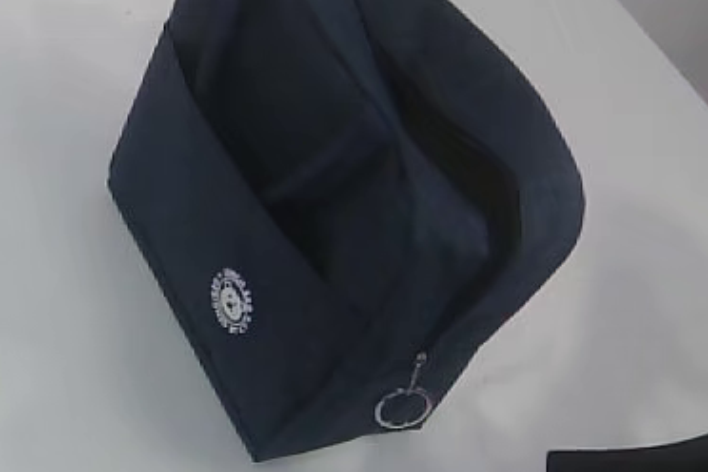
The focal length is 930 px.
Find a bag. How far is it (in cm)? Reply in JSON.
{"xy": [345, 187], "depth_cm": 40.4}
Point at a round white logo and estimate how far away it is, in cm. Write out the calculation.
Pixel: (231, 294)
Edge pixels: (232, 269), (232, 334)
Size in pixels = 334 - 269 = 65 px
Actual size ~ 3.5 cm
Depth = focal length * actual size / size in pixels = 930 * 3.5 / 65 = 50.1 cm
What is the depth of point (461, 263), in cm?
39.3
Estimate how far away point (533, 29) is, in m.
0.847
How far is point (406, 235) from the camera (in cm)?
38.3
